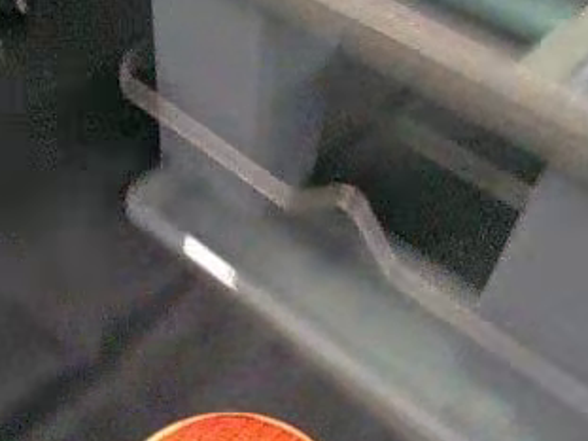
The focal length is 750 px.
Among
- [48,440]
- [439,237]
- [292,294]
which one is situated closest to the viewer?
[48,440]

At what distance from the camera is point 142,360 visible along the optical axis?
31.1 centimetres

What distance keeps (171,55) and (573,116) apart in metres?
0.16

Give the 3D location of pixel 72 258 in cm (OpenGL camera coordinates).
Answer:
(-10.5, -1.8, -34.4)

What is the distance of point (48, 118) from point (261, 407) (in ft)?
0.69

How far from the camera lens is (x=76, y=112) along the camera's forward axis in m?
0.41

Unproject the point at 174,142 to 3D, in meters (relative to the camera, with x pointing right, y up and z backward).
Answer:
(-0.052, 0.034, -0.323)

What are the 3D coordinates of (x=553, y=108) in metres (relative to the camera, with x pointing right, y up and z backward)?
(0.059, 0.025, -0.185)

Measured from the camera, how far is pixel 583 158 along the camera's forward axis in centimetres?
18.5

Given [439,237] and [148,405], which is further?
[439,237]

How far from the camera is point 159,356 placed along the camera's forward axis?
314mm

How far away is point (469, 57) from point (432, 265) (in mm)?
188

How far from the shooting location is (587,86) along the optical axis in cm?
19.0

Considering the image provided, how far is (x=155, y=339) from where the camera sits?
0.32 meters

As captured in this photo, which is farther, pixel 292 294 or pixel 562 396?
pixel 292 294

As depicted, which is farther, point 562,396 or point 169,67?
point 169,67

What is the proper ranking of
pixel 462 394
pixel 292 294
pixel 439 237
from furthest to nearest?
pixel 439 237
pixel 292 294
pixel 462 394

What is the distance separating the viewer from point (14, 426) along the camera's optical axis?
0.28 meters

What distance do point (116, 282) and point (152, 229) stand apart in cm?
3.1

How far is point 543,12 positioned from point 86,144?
0.25 metres

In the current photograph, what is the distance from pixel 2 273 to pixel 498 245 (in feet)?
0.79

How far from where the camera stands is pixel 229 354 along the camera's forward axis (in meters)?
0.32

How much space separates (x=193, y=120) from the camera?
0.30 m
